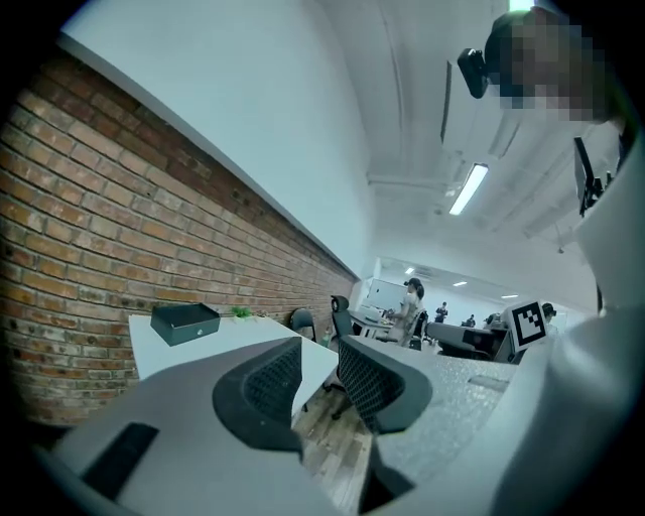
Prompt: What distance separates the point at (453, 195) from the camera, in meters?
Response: 1.727

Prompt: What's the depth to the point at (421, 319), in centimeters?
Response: 171.3

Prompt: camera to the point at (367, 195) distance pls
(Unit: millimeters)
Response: 2324

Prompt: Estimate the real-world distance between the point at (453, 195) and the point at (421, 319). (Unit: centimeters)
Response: 184.5

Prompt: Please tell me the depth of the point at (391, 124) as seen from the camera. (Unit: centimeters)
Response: 143.6

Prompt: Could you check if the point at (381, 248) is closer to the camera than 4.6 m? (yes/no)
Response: yes

